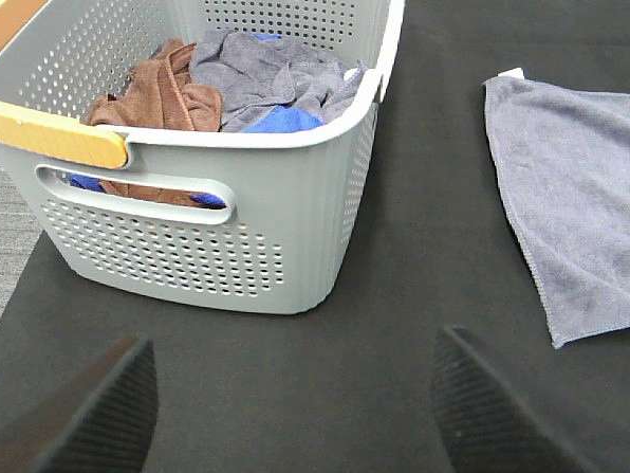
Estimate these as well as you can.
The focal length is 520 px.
wrist cam says up or down from the gripper's centerline for the basket at (34, 60)?
up
To aim at the brown cloth at (161, 99), where should the TCP go, across and up or down?
12 centimeters left, 1 centimeter up
Based on this wrist cam shot, is the basket at (34, 60) left of where the TCP is now? (yes/no)
yes
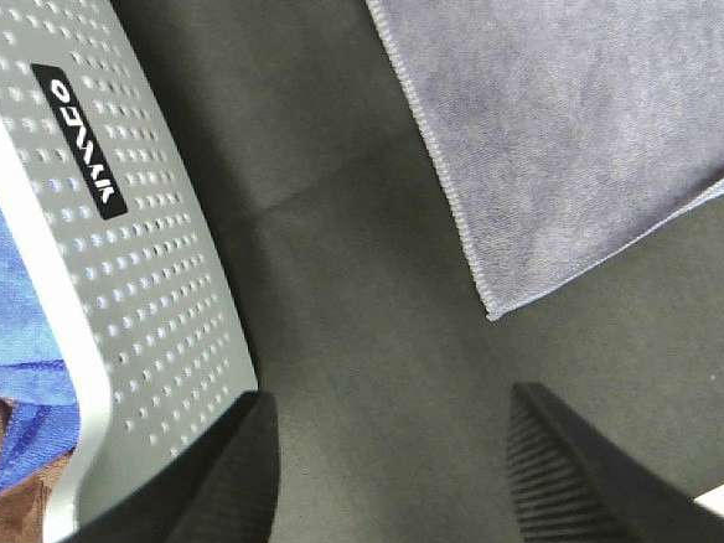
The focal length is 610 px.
wrist cam says up or down from the gripper's centerline for the towel at (580, 120)?
up
Based on this wrist cam shot, is the grey perforated basket at (132, 284) left of where the TCP is now? (yes/no)
yes
